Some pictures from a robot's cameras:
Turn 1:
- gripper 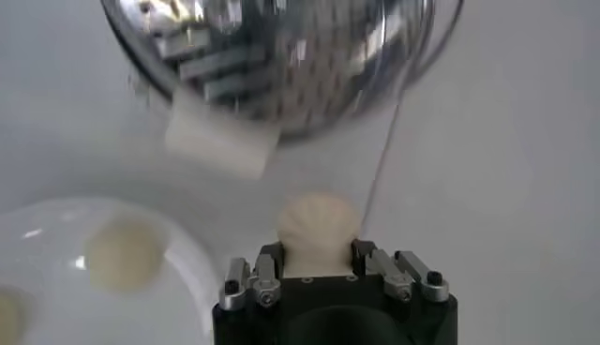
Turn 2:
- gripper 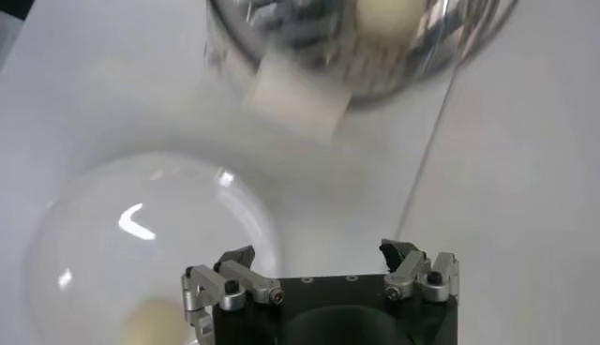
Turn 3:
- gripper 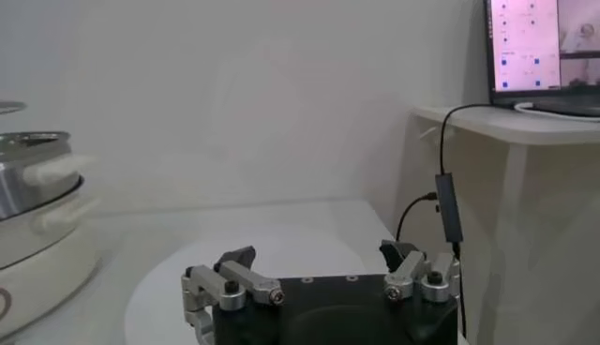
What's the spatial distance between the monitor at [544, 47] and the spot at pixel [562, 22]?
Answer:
6.3 cm
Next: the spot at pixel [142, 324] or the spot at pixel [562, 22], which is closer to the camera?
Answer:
the spot at pixel [142, 324]
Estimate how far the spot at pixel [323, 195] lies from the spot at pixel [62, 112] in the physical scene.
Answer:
57.3 cm
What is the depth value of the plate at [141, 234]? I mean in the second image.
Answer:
39.7 cm
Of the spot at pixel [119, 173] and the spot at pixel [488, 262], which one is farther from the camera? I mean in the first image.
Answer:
the spot at pixel [488, 262]
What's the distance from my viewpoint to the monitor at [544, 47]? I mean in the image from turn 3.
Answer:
61.8 cm
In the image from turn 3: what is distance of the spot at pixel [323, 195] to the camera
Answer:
73.7 cm
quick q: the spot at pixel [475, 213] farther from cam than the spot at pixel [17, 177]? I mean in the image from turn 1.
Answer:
yes
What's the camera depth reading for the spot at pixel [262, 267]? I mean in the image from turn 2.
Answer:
43.5 cm
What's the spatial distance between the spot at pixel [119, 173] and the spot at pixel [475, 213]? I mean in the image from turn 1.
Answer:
61.3 cm
